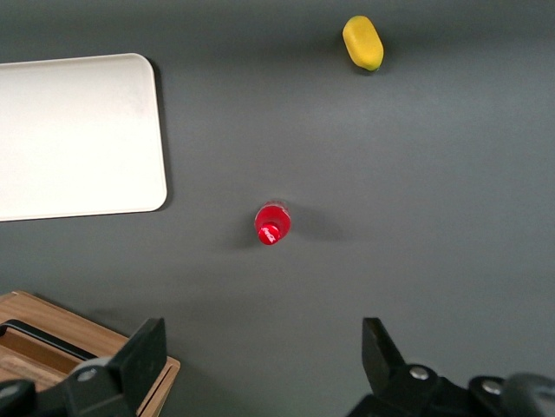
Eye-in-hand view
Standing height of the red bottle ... 18.2 cm
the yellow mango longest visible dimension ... 8.9 cm
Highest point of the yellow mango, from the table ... 4.2 cm
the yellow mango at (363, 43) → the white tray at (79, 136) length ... 51.8 cm
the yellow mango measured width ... 5.2 cm
